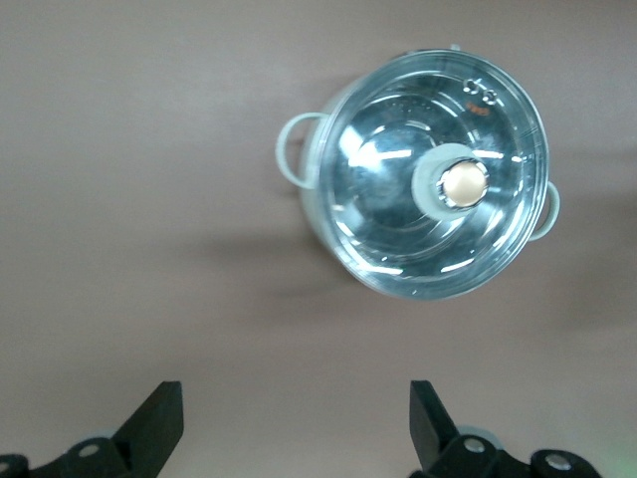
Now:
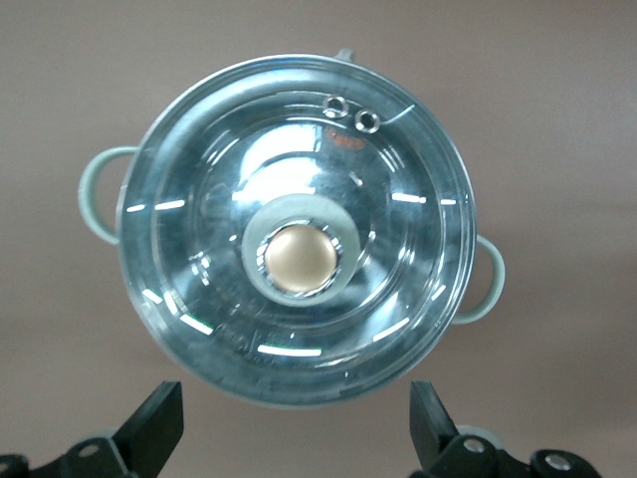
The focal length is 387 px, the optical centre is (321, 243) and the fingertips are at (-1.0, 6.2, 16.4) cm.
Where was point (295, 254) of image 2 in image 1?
[465, 180]
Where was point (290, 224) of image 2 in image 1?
[458, 161]
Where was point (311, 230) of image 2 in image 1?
[471, 165]
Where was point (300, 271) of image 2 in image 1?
[466, 192]
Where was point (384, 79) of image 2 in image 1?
[498, 68]
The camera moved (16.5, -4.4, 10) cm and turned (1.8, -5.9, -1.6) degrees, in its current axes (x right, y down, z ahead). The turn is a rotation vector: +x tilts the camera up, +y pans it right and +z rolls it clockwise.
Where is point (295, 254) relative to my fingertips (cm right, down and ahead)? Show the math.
Match in image 1: (465, 180)
Lens distortion: small
With the camera's turn undone = (465, 180) rotated by (-1.8, 5.9, 1.6) degrees = (513, 195)
Shift in x = 513 - 295 = 218 px
Pixels from centre = 513 - 321 = 192 px
Depth = (focal length * move right - pixels from centre * move ahead) / shift = (387 * 16.5 - 192 * 10) / 218 = (6385.5 - 1920) / 218 = 4465.5 / 218 = 20.5 cm
Right of the camera = (x - centre x) * depth / focal length = (295 - 321) * 20.5 / 387 = -1.4 cm
Down from the camera = (y - centre y) * depth / focal length = (254 - 243) * 20.5 / 387 = 0.6 cm
From the fingertips = (right, down, depth) - fingertips = (-1.4, 0.6, 20.5) - (-1.0, 6.2, 16.4) = (-0.4, -5.6, 4.1) cm
Would closing now pinch that exact spot? no
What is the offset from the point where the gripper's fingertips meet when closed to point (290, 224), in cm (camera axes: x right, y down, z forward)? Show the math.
Match in image 1: (458, 161)
Lens distortion: small
With the camera's turn undone = (458, 161) rotated by (-1.8, 5.9, 1.6) degrees = (506, 175)
Shift in x = 506 - 290 = 216 px
Pixels from centre = 506 - 321 = 185 px
Depth = (focal length * move right - pixels from centre * move ahead) / shift = (387 * 16.5 - 185 * 10) / 216 = (6385.5 - 1850) / 216 = 4535.5 / 216 = 21.0 cm
Right of the camera = (x - centre x) * depth / focal length = (290 - 321) * 21.0 / 387 = -1.7 cm
Down from the camera = (y - centre y) * depth / focal length = (224 - 243) * 21.0 / 387 = -1.0 cm
From the fingertips = (right, down, depth) - fingertips = (-1.7, -1.0, 21.0) - (-1.0, 6.2, 16.4) = (-0.7, -7.2, 4.6) cm
Would closing now pinch that exact spot? no
